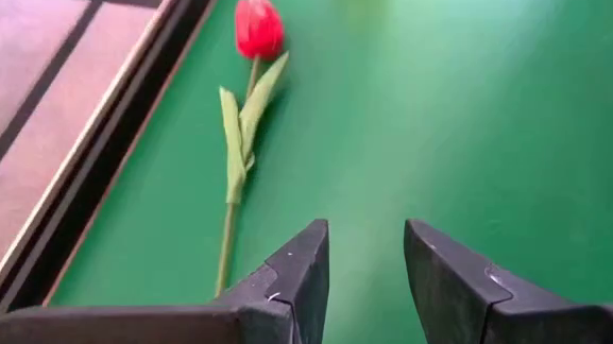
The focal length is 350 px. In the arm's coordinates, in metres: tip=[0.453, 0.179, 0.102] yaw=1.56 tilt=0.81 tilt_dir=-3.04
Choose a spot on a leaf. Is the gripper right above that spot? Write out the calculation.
Leaf: pixel (228, 103)
Going straight down, the gripper lands at: (374, 284)
Gap right in the picture ≈ -0.095 m
Gap up in the picture ≈ 0.122 m
Picture right, in the arm's axes = (cos(yaw), sin(yaw)) = (cos(1.56), sin(1.56)) = (0.011, 1.000)
Picture up, in the arm's axes = (-sin(yaw), cos(yaw)) = (-1.000, 0.011)
Move = gap right * picture right + gap up * picture up = -0.095 * (0.011, 1.000) + 0.122 * (-1.000, 0.011) = (-0.123, -0.094) m
Goal = tip + move = (0.453, 0.179) + (-0.123, -0.094) = (0.330, 0.085) m
Length of the move = sqrt((-0.123)^2 + (-0.094)^2) = 0.155 m
Lined up (within 0.02 m)? 0.155 >= 0.02, so no
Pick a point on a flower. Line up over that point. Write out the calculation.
Flower: pixel (259, 28)
Going straight down, the gripper lands at: (374, 284)
Gap right in the picture ≈ -0.072 m
Gap up in the picture ≈ 0.171 m
Picture right, in the arm's axes = (cos(yaw), sin(yaw)) = (cos(1.56), sin(1.56)) = (0.011, 1.000)
Picture up, in the arm's axes = (-sin(yaw), cos(yaw)) = (-1.000, 0.011)
Move = gap right * picture right + gap up * picture up = -0.072 * (0.011, 1.000) + 0.171 * (-1.000, 0.011) = (-0.172, -0.070) m
Goal = tip + move = (0.453, 0.179) + (-0.172, -0.070) = (0.281, 0.109) m
Length of the move = sqrt((-0.172)^2 + (-0.070)^2) = 0.186 m
Already lined up (within 0.02 m)? 0.186 >= 0.02, so no
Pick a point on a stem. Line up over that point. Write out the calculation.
Stem: pixel (228, 224)
Going straight down, the gripper lands at: (374, 284)
Gap right in the picture ≈ -0.089 m
Gap up in the picture ≈ 0.037 m
Picture right, in the arm's axes = (cos(yaw), sin(yaw)) = (cos(1.56), sin(1.56)) = (0.011, 1.000)
Picture up, in the arm's axes = (-sin(yaw), cos(yaw)) = (-1.000, 0.011)
Move = gap right * picture right + gap up * picture up = -0.089 * (0.011, 1.000) + 0.037 * (-1.000, 0.011) = (-0.038, -0.089) m
Goal = tip + move = (0.453, 0.179) + (-0.038, -0.089) = (0.415, 0.090) m
Length of the move = sqrt((-0.038)^2 + (-0.089)^2) = 0.097 m
Already lined up (within 0.02 m)? 0.097 >= 0.02, so no
